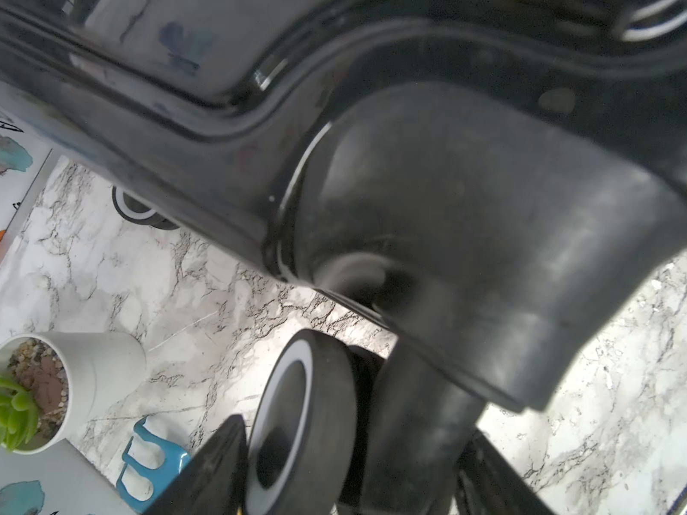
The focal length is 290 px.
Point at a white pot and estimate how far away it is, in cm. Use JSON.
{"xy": [101, 358], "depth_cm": 26.4}
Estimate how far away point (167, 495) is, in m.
0.061
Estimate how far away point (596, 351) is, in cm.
25.5
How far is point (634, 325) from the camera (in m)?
0.251
